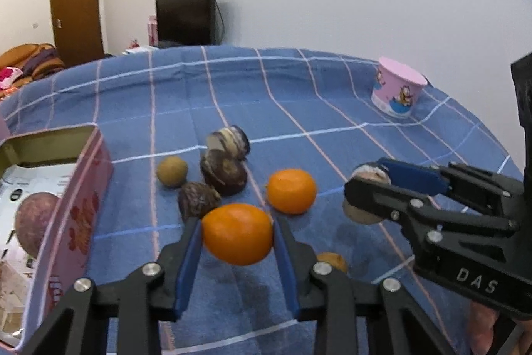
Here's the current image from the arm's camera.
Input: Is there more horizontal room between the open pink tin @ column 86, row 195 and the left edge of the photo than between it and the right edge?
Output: No
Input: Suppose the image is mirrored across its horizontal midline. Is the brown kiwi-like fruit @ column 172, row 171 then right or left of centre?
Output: Left
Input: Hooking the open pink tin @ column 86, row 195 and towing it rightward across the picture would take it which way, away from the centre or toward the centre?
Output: Toward the centre
